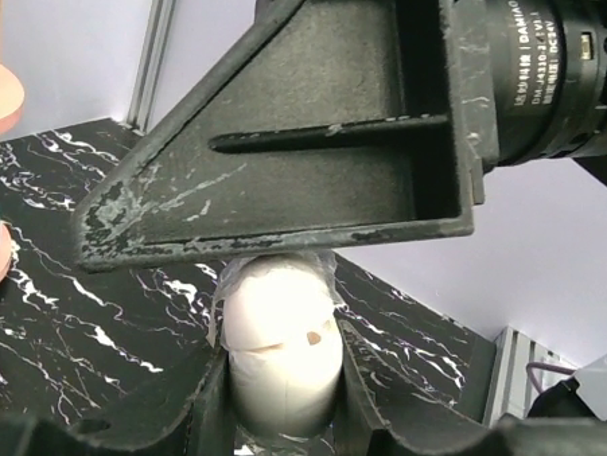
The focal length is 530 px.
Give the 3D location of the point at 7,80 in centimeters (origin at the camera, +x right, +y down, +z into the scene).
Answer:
(-26.1, -13.0, 46.1)

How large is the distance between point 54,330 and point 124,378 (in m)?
0.09

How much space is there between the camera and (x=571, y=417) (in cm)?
47.1

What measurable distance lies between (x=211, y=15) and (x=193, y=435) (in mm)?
875

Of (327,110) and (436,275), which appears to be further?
(436,275)

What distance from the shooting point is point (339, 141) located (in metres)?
0.12

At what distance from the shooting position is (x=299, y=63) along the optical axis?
116 millimetres

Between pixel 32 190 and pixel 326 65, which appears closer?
pixel 326 65

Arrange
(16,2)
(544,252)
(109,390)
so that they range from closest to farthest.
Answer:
(109,390)
(16,2)
(544,252)

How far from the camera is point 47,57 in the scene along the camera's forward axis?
73.4 centimetres

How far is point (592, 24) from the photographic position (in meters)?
0.16

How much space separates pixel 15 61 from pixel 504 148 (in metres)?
0.71

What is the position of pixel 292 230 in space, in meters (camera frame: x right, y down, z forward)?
(-0.002, 0.001, 0.114)

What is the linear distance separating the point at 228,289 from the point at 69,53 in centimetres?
77.6

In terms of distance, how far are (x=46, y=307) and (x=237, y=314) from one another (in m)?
0.48

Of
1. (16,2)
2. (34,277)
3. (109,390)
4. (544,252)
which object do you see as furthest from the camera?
(544,252)

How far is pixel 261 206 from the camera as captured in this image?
0.11m

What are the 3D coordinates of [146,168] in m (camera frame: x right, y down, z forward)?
(-0.032, -0.012, 0.107)

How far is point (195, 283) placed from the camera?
636 millimetres

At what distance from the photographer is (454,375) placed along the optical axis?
2.218ft

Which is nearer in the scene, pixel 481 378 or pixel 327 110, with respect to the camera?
pixel 327 110

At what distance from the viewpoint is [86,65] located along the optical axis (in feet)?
2.65

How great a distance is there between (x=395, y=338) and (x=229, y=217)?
617mm
